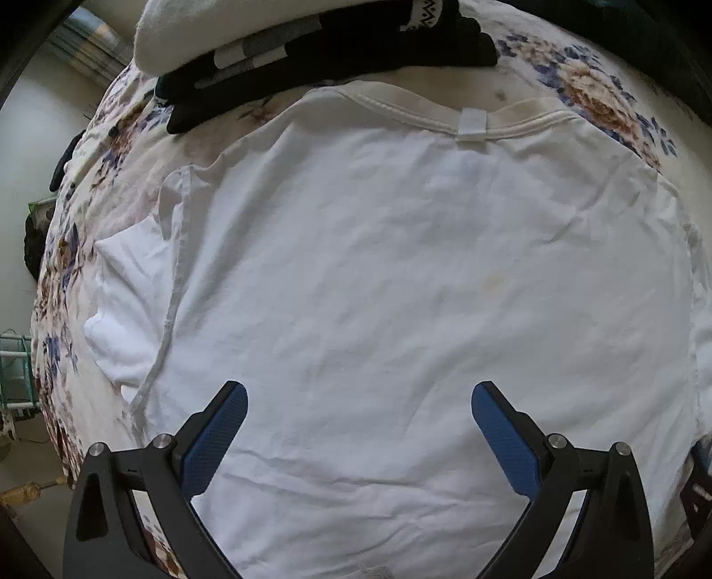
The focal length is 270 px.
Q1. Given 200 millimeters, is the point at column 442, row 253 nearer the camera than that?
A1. yes

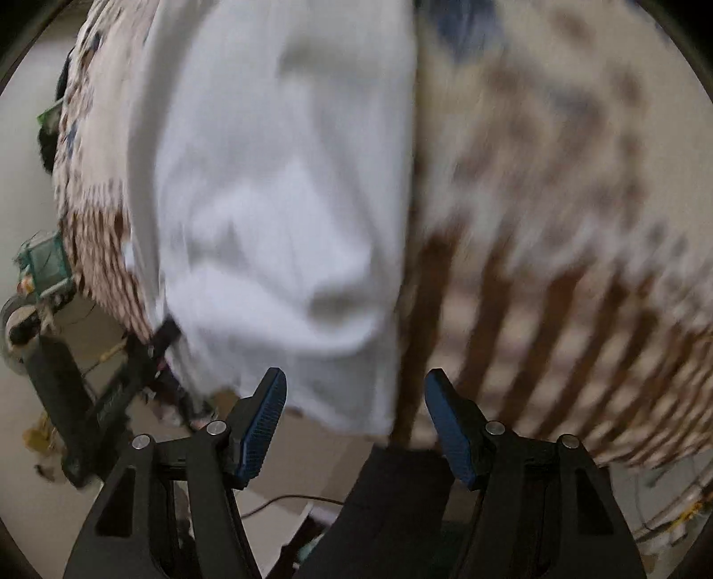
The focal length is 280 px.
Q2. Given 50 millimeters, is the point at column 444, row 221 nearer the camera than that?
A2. no

